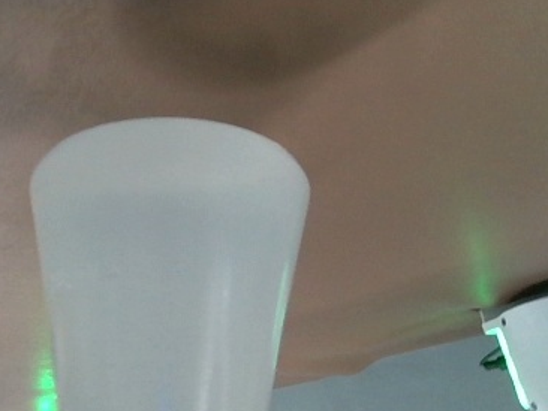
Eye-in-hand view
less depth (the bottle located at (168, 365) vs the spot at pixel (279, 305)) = bottle located at (168, 365)
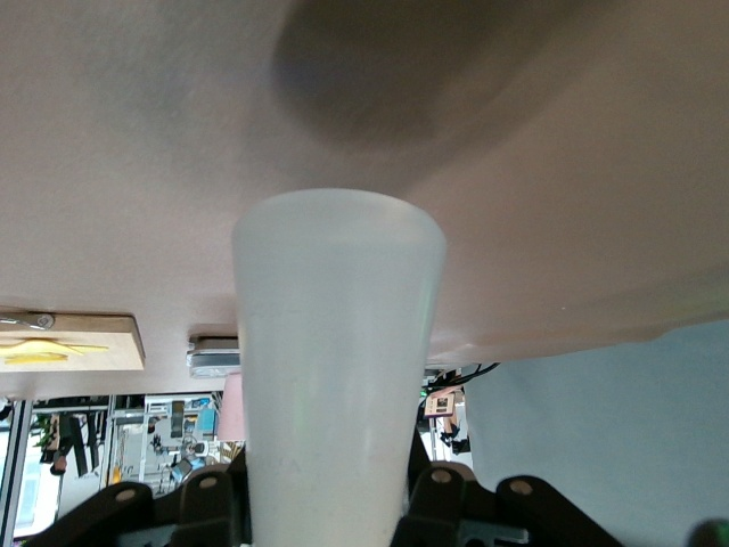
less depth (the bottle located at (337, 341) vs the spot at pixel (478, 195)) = bottle located at (337, 341)
